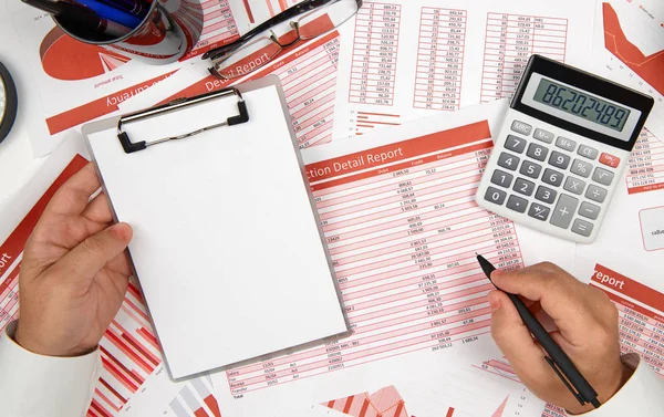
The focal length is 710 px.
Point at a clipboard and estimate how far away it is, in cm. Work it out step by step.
Pixel: (220, 227)
Endpoints: (174, 103), (269, 355)
Size in the image = √((269 − 174)² + (355 − 103)²) = 269 px
Physical size ≈ 21.1 cm
Distance from the camera = focal length × physical size / size in the image = 710 × 21.1 / 269 = 55.7 cm
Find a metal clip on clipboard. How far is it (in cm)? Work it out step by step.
Pixel: (174, 108)
Endpoints: (117, 134), (244, 102)
Size in the image = √((244 − 117)² + (134 − 102)²) = 131 px
Physical size ≈ 9.9 cm
Distance from the camera = focal length × physical size / size in the image = 710 × 9.9 / 131 = 53.7 cm
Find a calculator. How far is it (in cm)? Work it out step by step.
Pixel: (562, 150)
Endpoints: (525, 223), (598, 77)
Size in the image = √((598 − 525)² + (223 − 77)²) = 163 px
Physical size ≈ 12.8 cm
Distance from the camera = focal length × physical size / size in the image = 710 × 12.8 / 163 = 55.8 cm
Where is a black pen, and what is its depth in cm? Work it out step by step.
Pixel: (550, 347)
Endpoints: (478, 254), (595, 407)
Size in the image = √((595 − 478)² + (407 − 254)²) = 193 px
Physical size ≈ 13.7 cm
Distance from the camera = focal length × physical size / size in the image = 710 × 13.7 / 193 = 50.4 cm
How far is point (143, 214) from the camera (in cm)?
55.0
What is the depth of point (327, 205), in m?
0.58
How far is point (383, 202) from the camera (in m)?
0.58
